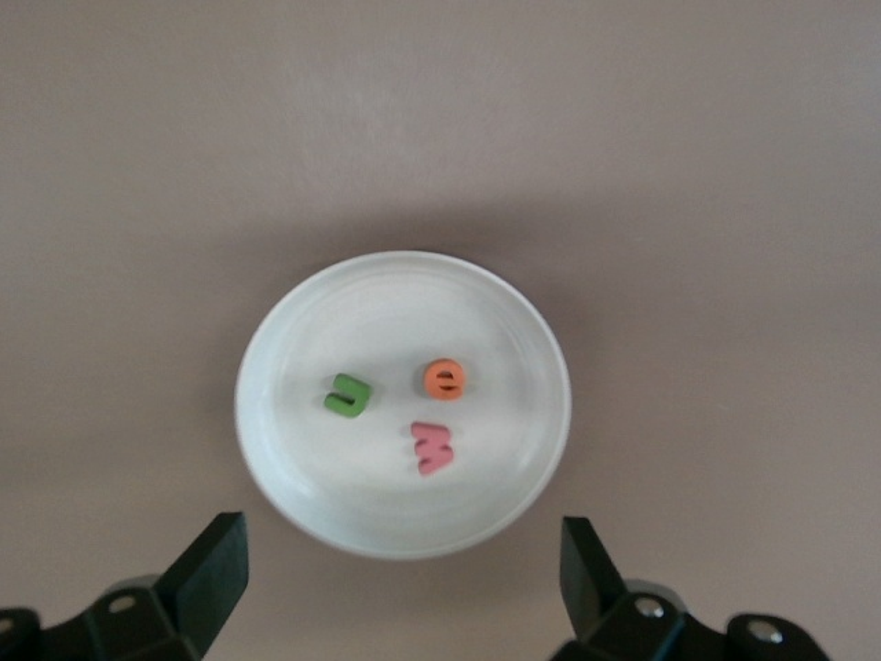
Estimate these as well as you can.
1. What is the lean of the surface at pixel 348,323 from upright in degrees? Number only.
86
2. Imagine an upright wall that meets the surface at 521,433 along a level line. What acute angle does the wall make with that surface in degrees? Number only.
67
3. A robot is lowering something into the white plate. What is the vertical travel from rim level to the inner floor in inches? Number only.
0.9
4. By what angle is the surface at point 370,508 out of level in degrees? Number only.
19
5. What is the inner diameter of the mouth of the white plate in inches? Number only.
7.5
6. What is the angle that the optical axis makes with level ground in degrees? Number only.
74
